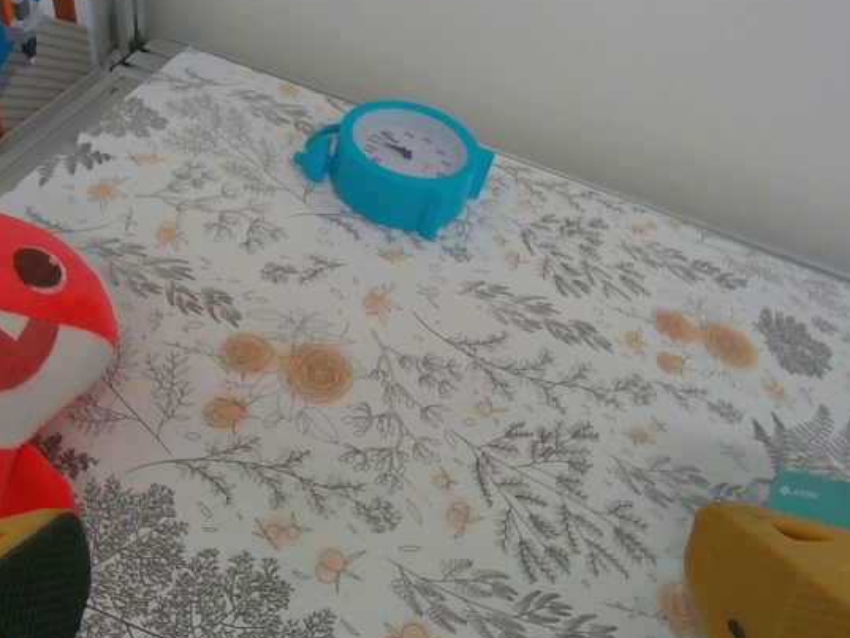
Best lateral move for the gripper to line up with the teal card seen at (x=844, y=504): right.
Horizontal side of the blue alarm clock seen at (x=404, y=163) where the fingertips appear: left
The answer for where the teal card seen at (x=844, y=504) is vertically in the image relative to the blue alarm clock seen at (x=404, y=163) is down.
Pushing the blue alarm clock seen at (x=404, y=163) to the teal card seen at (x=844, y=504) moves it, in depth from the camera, closer
